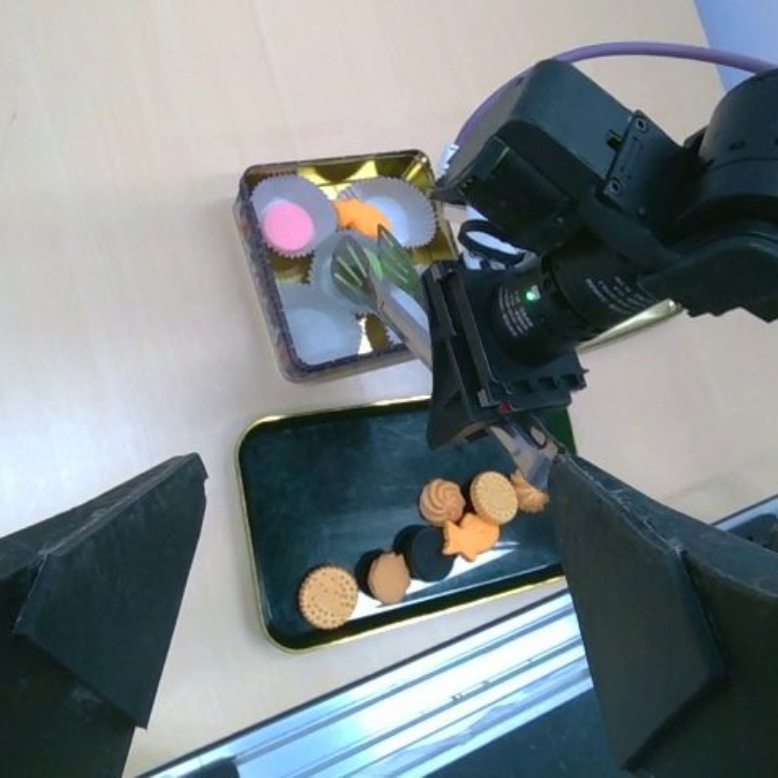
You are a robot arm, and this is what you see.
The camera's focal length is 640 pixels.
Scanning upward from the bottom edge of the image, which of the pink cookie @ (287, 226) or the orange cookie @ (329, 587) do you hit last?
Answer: The pink cookie.
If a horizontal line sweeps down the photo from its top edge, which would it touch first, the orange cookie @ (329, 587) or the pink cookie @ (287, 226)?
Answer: The pink cookie.
